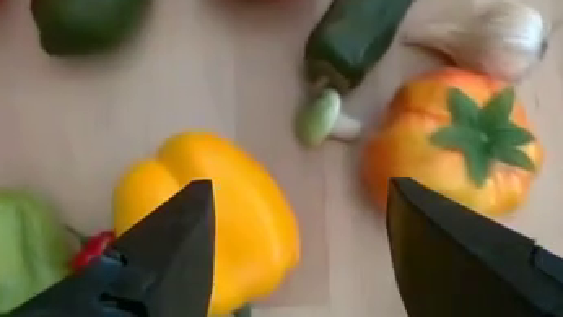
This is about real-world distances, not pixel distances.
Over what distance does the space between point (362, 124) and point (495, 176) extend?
76 millimetres

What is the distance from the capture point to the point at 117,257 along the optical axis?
7.3cm

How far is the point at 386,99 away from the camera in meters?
0.30

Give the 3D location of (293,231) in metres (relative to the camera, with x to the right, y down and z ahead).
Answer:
(0.005, 0.031, 0.234)

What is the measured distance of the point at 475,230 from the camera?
0.276 feet

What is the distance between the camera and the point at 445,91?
0.809 ft

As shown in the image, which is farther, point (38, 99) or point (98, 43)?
point (38, 99)

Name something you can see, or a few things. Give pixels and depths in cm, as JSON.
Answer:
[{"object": "orange tomato", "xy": [451, 138], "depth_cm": 23.9}, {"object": "yellow pepper", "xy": [253, 225], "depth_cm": 22.0}, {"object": "garlic bulb", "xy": [488, 38], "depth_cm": 27.8}]

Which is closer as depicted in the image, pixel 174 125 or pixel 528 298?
pixel 528 298

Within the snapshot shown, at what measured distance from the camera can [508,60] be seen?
273mm

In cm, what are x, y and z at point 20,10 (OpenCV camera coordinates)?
(-14.7, -8.3, 28.2)

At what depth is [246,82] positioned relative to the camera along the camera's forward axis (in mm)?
295

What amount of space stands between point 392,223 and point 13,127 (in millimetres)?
239

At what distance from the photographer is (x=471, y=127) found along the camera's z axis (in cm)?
24.1

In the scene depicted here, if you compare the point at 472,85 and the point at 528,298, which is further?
the point at 472,85

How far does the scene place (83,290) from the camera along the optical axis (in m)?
0.06

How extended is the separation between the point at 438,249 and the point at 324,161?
0.21 meters

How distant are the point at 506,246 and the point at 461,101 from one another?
177 millimetres
